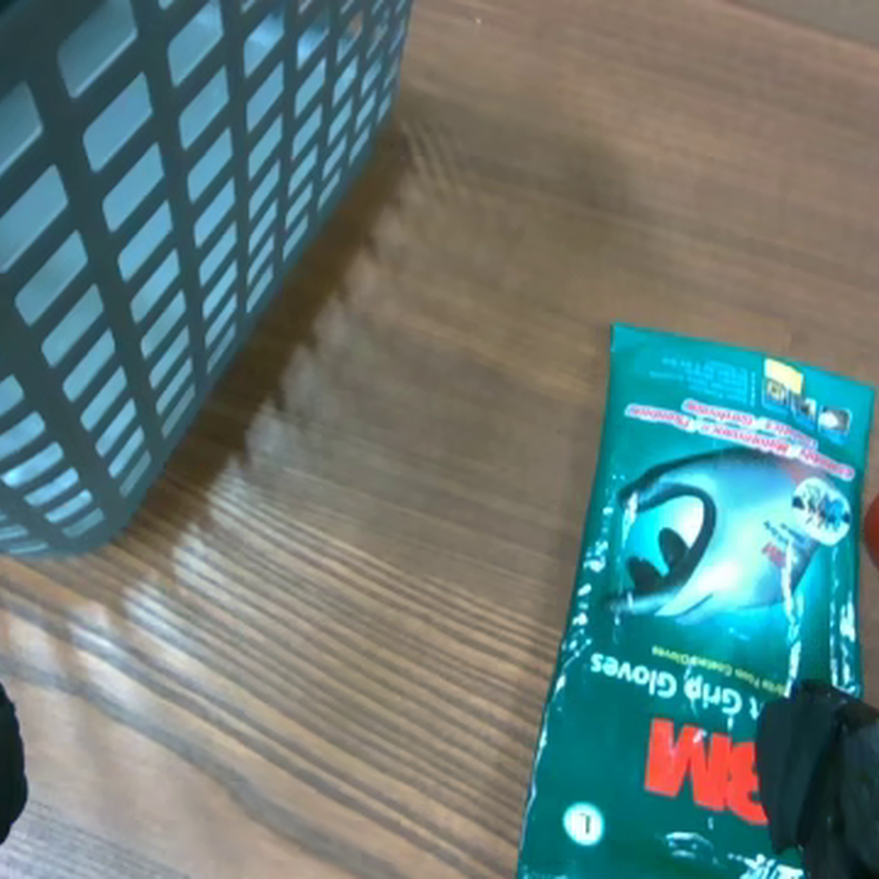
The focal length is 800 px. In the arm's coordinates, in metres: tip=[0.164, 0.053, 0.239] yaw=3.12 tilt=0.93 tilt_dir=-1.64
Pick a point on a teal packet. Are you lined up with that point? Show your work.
Teal packet: at (711, 609)
Where the gripper would land, going straight down: (358, 811)
Offset right in the picture ≈ 0.155 m
Offset up in the picture ≈ 0.083 m
Picture right, in the arm's axes = (cos(yaw), sin(yaw)) = (cos(3.12), sin(3.12)) = (-1.000, 0.022)
Picture up, in the arm's axes = (-sin(yaw), cos(yaw)) = (-0.022, -1.000)
Move = offset right * picture right + offset up * picture up = 0.155 * (-1.000, 0.022) + 0.083 * (-0.022, -1.000) = (-0.157, -0.080) m
New position = tip + move = (0.164, 0.053) + (-0.157, -0.080) = (0.007, -0.027) m
Distance to move = sqrt((-0.157)^2 + (-0.080)^2) = 0.176 m
Lined up (within 0.02 m)? 0.176 >= 0.02, so no
